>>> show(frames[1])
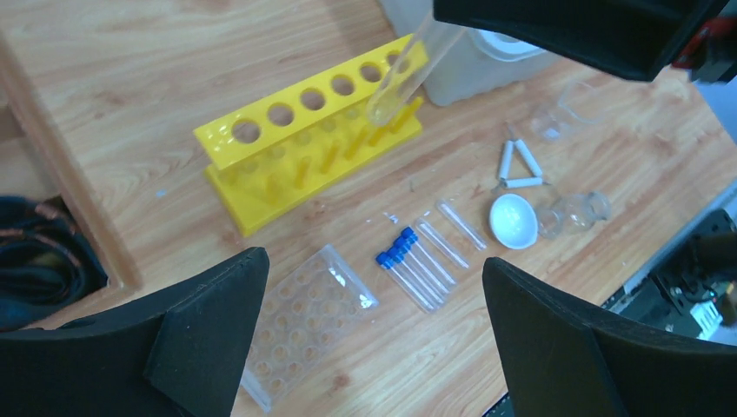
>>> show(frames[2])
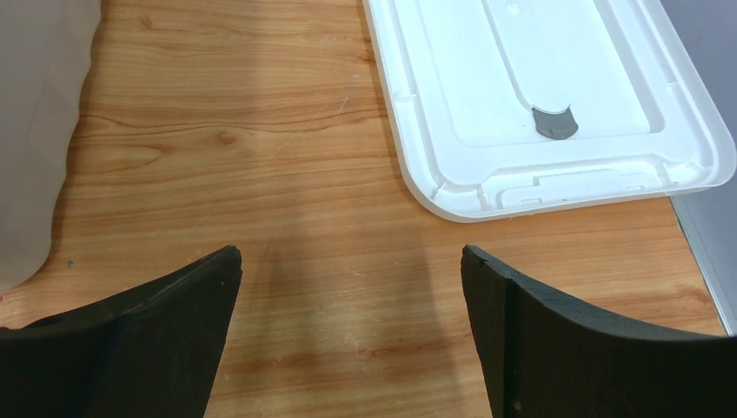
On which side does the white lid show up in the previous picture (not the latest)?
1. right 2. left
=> 1
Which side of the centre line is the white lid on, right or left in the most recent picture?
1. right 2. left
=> 1
